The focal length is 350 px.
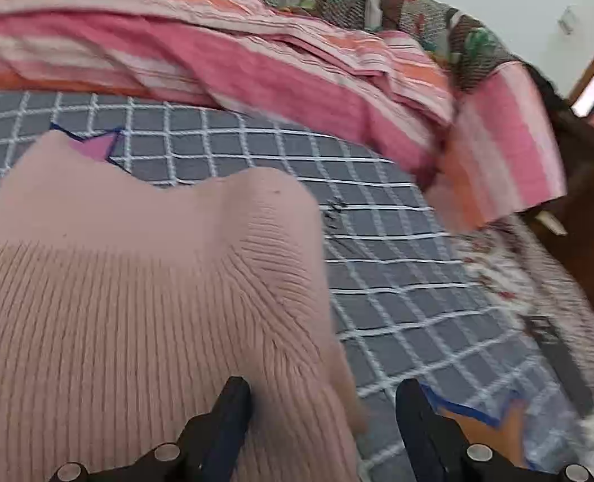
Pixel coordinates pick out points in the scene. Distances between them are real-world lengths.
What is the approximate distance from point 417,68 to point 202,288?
479mm

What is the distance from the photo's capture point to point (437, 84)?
0.470 meters

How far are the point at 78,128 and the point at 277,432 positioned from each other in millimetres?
337

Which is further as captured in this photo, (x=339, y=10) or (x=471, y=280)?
(x=339, y=10)

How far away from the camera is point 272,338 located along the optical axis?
11.8 cm

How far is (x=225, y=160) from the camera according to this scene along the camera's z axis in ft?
1.126

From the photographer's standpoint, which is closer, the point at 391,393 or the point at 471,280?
the point at 391,393

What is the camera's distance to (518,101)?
1.311ft

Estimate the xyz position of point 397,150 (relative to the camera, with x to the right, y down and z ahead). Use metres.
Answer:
(0.145, -0.138, 0.490)

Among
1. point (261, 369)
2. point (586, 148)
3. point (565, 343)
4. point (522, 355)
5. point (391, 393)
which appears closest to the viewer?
point (261, 369)

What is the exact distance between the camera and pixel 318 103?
42.7 centimetres

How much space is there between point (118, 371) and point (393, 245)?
1.011 feet

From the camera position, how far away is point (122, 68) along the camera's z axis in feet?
1.104

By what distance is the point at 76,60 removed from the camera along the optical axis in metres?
0.309

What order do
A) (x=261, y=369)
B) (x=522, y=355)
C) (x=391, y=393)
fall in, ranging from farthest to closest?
(x=522, y=355), (x=391, y=393), (x=261, y=369)

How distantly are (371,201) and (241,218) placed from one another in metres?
0.249

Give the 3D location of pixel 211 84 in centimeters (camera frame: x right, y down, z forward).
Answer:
(-10.3, -18.8, 37.5)

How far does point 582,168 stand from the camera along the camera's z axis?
1.508 ft

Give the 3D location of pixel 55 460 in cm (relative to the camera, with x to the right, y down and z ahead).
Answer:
(-8.0, 6.4, 7.3)

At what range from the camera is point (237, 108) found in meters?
0.403

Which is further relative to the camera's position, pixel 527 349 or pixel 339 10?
pixel 339 10

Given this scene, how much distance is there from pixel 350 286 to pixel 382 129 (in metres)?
0.293

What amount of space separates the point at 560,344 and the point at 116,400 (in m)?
0.453
